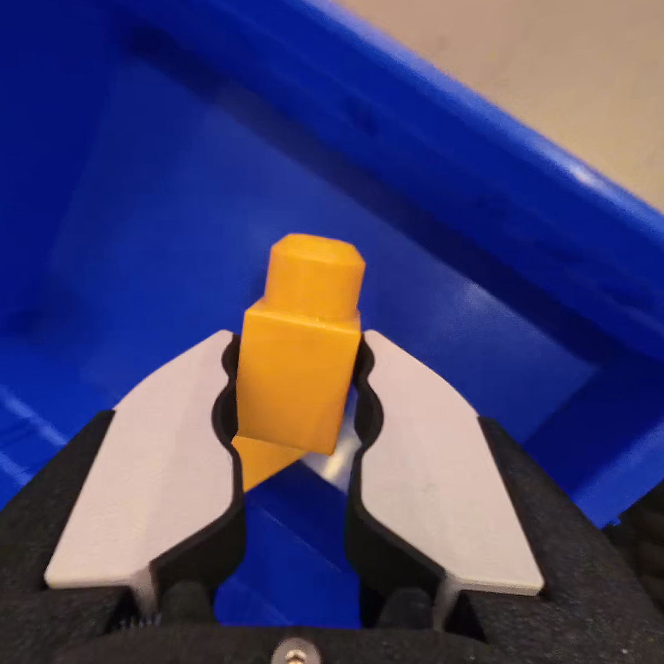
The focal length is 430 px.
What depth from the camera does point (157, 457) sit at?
0.08 meters

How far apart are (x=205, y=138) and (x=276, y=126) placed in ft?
0.12

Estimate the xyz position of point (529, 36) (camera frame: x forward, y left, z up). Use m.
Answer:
(0.182, -0.075, 0.113)

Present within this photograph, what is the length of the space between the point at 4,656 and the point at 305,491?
7.79 inches

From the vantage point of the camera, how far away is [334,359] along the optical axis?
0.12 meters

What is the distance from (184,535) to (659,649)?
2.61 inches

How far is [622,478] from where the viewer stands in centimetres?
15.4

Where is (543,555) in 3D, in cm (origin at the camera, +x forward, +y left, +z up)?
(6.6, -3.2, -3.4)

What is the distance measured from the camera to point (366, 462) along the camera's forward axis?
81mm

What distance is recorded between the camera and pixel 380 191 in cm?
20.2

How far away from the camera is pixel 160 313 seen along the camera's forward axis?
236 mm

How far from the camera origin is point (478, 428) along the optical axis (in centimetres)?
9.2

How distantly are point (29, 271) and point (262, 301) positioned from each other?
187mm

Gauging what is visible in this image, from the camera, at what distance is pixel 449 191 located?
6.10 inches

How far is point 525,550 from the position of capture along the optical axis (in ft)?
0.22

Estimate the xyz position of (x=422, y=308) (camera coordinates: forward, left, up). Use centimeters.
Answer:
(20.7, -4.1, 1.0)
